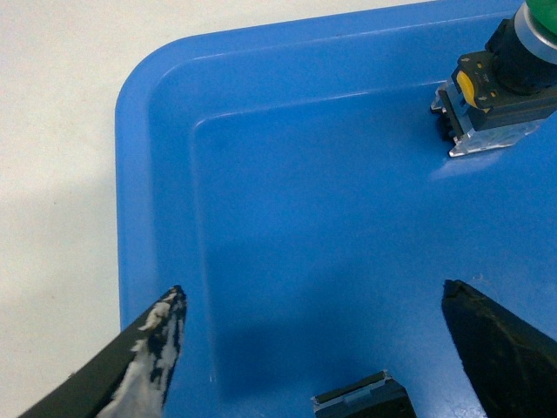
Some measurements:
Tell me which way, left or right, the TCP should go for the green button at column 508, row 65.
Should be right.

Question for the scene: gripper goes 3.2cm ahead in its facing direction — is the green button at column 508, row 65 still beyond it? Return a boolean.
true

